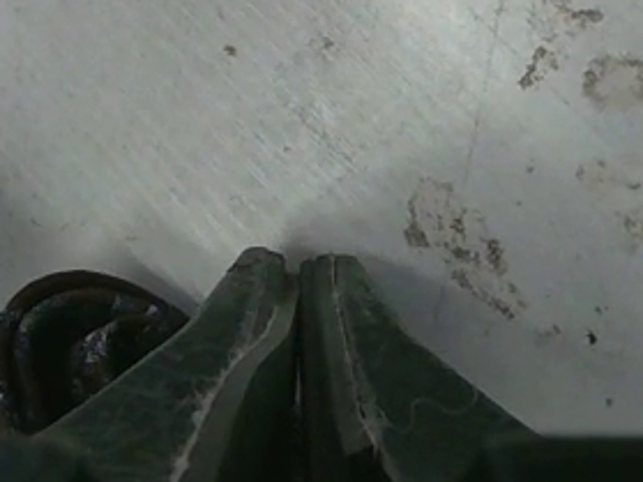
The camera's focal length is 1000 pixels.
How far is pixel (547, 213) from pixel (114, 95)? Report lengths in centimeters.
7.0 cm
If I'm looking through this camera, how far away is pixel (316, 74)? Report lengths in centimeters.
14.5 cm
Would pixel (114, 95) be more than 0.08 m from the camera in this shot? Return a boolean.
true
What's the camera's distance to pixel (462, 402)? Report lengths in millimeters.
90 mm
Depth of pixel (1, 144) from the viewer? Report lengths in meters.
0.170 m
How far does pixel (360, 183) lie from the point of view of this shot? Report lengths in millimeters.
147 mm
